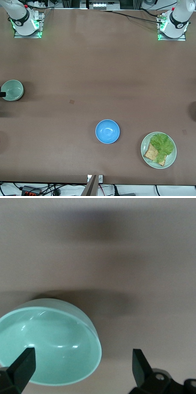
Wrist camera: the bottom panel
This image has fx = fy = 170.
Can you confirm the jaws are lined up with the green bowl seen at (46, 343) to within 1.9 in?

No

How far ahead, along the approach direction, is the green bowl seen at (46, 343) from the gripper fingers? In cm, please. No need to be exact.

9 cm in the pointing direction.

